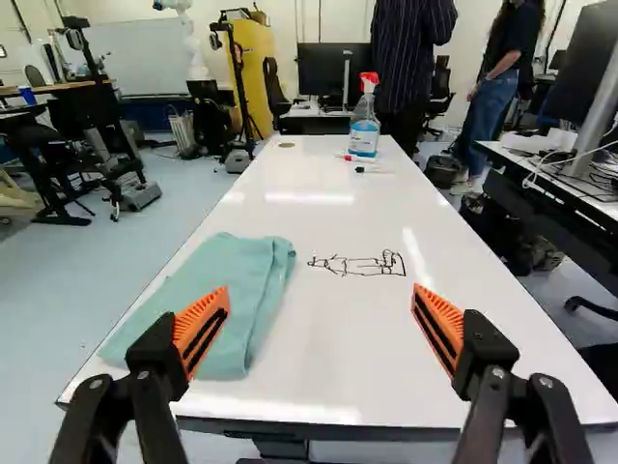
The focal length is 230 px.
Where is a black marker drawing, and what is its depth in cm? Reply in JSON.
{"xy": [359, 264], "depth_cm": 38.4}
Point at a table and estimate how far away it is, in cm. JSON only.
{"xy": [327, 214], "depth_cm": 52.1}
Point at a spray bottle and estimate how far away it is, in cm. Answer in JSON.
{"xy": [366, 131], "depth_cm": 79.5}
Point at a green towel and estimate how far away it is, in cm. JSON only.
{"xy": [232, 279], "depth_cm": 32.6}
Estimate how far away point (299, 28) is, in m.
4.003
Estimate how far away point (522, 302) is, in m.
0.317
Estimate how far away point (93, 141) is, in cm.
218.6
